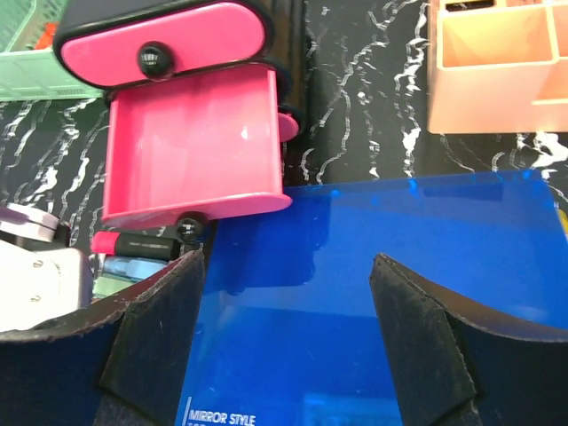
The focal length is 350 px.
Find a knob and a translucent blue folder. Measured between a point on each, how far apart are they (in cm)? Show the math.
Knob: at (154, 55), depth ≈ 27.3 cm
Translucent blue folder: at (288, 351), depth ≈ 28.6 cm
Offset in the image plane ≈ 26.1 cm
Depth offset = 28.6 − 27.3 = 1.3 cm
Straight-line distance = √(offset in the image plane² + depth offset²) = √(26.1² + 1.3²) = 26.1 cm
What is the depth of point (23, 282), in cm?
18.9
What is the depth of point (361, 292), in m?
0.302
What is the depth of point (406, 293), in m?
0.103
